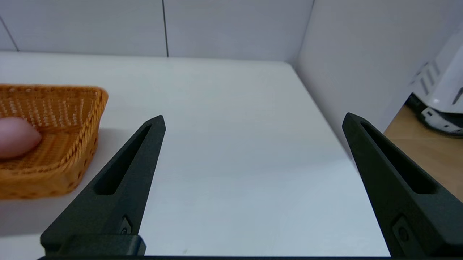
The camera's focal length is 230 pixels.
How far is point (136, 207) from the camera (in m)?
0.087
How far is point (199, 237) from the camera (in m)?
0.307
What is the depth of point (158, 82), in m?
0.603
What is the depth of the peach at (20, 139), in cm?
36.7
